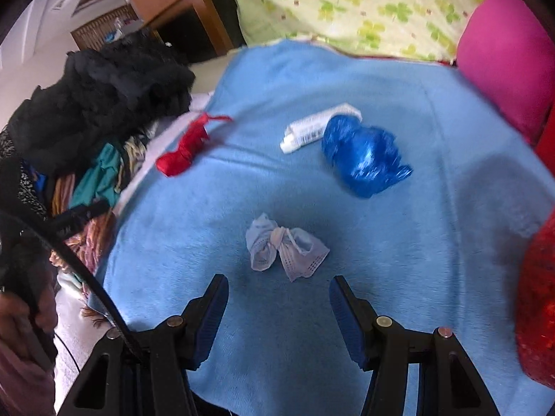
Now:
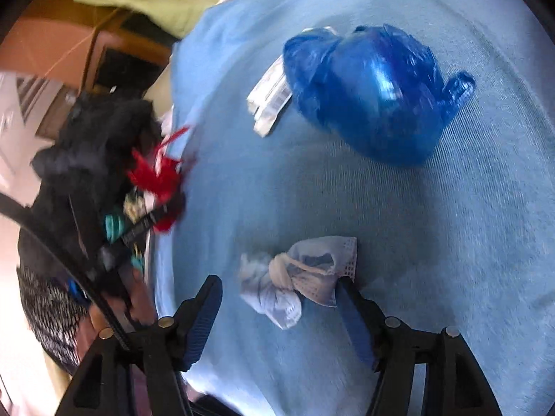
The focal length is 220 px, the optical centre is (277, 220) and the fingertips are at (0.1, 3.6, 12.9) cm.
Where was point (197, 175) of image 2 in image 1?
[219, 153]
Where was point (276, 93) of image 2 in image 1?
[309, 132]
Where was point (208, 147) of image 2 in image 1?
[235, 139]
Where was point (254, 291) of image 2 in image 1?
[256, 235]
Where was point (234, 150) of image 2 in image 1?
[257, 151]
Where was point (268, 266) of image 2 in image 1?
[274, 228]
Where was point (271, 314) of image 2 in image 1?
[254, 254]
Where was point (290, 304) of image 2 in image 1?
[269, 256]
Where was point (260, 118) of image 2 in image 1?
[289, 141]
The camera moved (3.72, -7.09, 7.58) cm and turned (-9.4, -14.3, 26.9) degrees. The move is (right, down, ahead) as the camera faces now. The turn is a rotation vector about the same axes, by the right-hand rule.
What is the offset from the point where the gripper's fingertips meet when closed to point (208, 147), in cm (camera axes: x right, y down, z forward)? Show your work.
In image 1: (235, 139)
Lens distortion: small
Without the rotation = (235, 139) rotated by (9.4, 14.3, -26.9) degrees = (246, 117)
Parallax in x = 246 - 208 = 38 px
Pixels from centre = 246 - 277 = -31 px
Depth = (focal length * move right - pixels from centre * move ahead) / parallax = (220 * 3.72 - (-31) * 7.58) / 38 = (818.4 - (-234.98)) / 38 = 1053.38 / 38 = 27.7 cm
Right of the camera ≈ -9.3 cm
Down from the camera ≈ -10.0 cm
From the fingertips = (right, down, depth) - fingertips = (-9.3, -10.0, 27.7) - (0.1, 3.6, 12.9) = (-9.4, -13.6, 14.8) cm
If I closed now, would that point be between the fingertips? no
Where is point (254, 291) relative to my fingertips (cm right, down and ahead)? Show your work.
In image 1: (256, 235)
Lens distortion: small
Without the rotation = (256, 235) rotated by (9.4, 14.3, -26.9) degrees = (310, 195)
Parallax in y = 195 - 291 = -96 px
Pixels from centre = 195 - 220 = -25 px
Depth = (focal length * move down - pixels from centre * move ahead) / parallax = (220 * (-7.09) - (-25) * 7.58) / (-96) = (-1559.8 - (-189.5)) / (-96) = -1370.3 / (-96) = 14.3 cm
Right of the camera ≈ -1.5 cm
Down from the camera ≈ 4.8 cm
From the fingertips = (right, down, depth) - fingertips = (-1.5, 4.8, 14.3) - (0.1, 3.6, 12.9) = (-1.6, 1.2, 1.4) cm
If I closed now, would that point be between the fingertips? maybe
